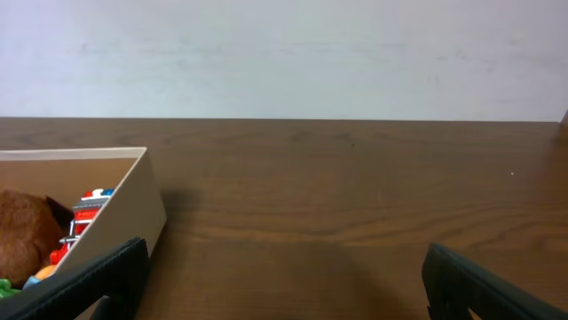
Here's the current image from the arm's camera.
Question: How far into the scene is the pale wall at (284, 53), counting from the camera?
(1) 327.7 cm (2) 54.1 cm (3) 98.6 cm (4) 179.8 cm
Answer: 2

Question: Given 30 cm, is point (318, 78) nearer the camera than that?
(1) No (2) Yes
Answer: 1

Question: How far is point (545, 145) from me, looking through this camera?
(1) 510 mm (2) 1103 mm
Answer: 1

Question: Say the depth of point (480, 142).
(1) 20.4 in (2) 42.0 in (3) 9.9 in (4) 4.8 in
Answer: 1

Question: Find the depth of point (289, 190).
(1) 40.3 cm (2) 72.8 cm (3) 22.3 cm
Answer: 1

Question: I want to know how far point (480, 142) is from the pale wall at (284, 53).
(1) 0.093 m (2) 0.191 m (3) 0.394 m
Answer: 3

